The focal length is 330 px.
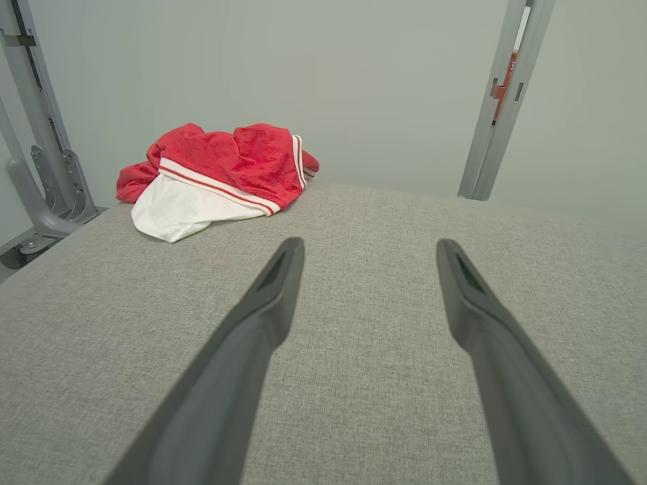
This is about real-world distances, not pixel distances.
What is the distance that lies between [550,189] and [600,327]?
57.3cm

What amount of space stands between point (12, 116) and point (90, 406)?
0.855m

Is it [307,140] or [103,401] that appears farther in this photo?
[307,140]

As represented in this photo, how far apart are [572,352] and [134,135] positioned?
0.925m

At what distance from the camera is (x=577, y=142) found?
24.67 inches

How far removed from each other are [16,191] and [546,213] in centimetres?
106.1

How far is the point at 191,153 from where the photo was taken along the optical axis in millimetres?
402

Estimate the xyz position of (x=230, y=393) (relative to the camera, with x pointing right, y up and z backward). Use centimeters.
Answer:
(-1.7, -2.8, -6.4)

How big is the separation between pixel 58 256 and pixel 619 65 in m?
0.906

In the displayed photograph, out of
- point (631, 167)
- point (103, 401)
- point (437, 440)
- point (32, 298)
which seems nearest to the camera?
point (437, 440)

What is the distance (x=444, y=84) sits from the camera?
24.50 inches

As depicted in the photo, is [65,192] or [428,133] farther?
[65,192]

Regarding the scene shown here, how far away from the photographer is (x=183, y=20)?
0.650 m

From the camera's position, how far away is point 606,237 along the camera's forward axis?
364 millimetres

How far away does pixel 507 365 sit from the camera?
0.203ft

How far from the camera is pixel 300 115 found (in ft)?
2.335

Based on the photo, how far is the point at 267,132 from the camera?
410mm

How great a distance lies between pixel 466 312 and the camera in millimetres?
76

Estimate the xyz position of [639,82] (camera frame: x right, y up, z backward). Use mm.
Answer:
(610, 311, -545)

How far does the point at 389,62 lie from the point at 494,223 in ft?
1.376

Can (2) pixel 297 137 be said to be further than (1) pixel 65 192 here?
No

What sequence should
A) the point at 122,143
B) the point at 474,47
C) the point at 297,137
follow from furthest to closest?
the point at 122,143 > the point at 474,47 > the point at 297,137

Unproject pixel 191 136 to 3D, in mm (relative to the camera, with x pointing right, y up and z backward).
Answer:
(-156, 127, -403)
